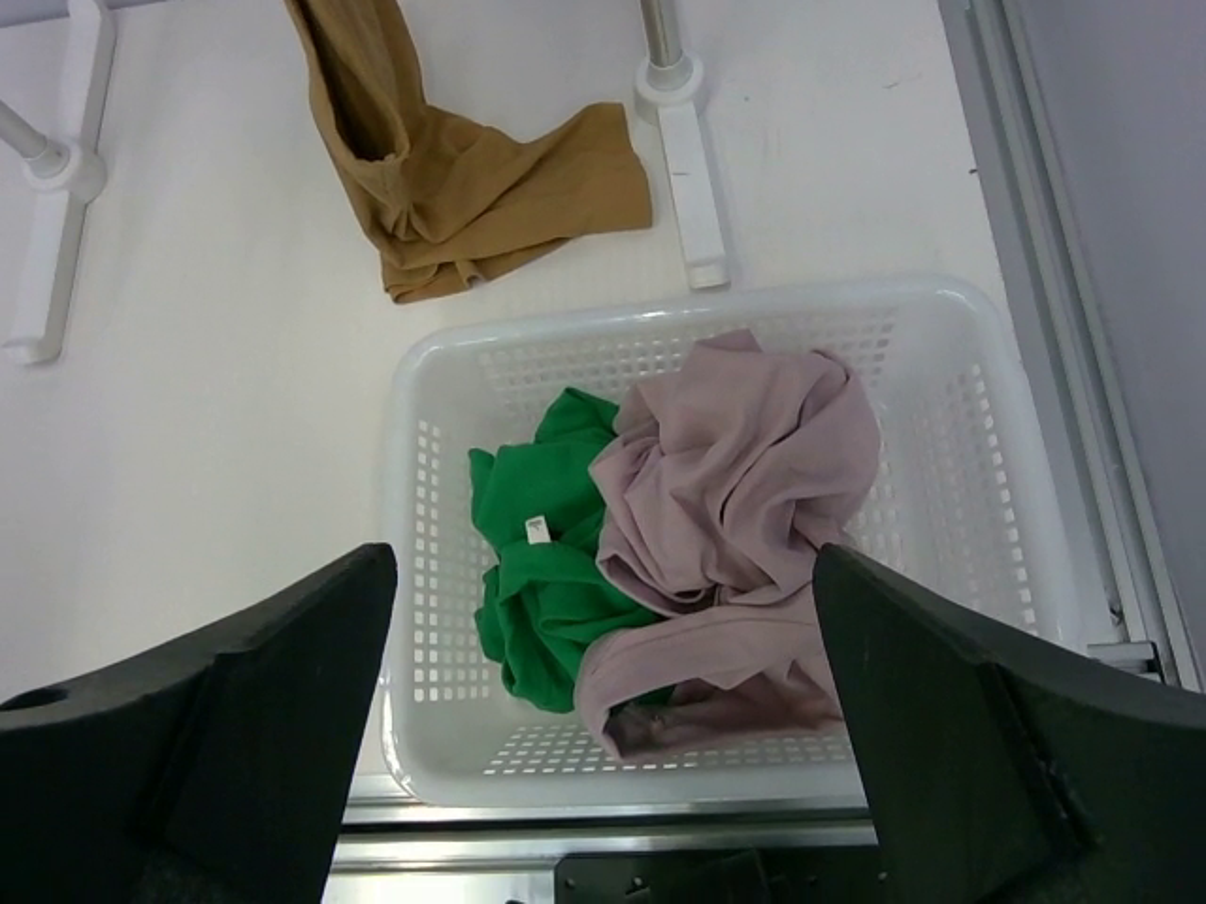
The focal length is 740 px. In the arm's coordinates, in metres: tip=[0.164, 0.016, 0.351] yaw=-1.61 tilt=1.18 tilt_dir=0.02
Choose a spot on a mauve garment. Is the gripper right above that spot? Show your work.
Mauve garment: pixel (739, 466)
Going straight down, the gripper lands at: (676, 636)
Gap right in the picture ≈ 0.036 m
Gap up in the picture ≈ 0.081 m
Picture right, in the arm's axes = (cos(yaw), sin(yaw)) = (cos(-1.61), sin(-1.61)) = (-0.039, -0.999)
Picture up, in the arm's axes = (-sin(yaw), cos(yaw)) = (0.999, -0.039)
Move = gap right * picture right + gap up * picture up = 0.036 * (-0.039, -0.999) + 0.081 * (0.999, -0.039) = (0.080, -0.039) m
Goal = tip + move = (0.164, 0.016) + (0.080, -0.039) = (0.244, -0.023) m
Distance to move = sqrt(0.080^2 + (-0.039)^2) = 0.089 m
Lined up (within 0.02 m)? 0.089 >= 0.02, so no
